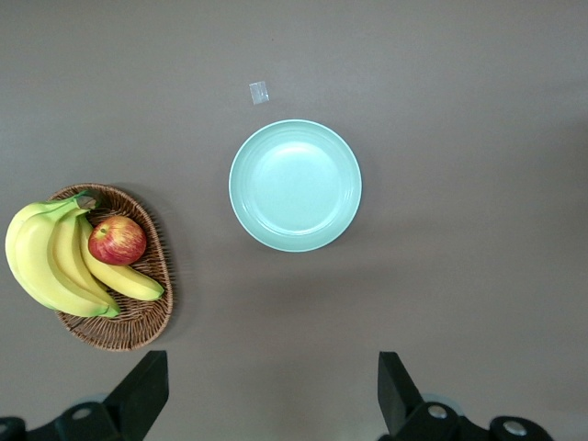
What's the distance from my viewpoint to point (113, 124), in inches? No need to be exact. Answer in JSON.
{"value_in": 22}
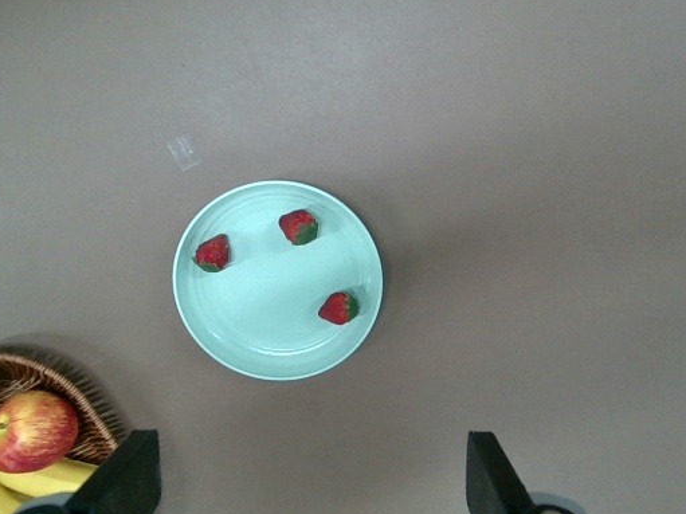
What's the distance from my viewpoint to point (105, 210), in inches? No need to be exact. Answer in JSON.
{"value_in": 20}
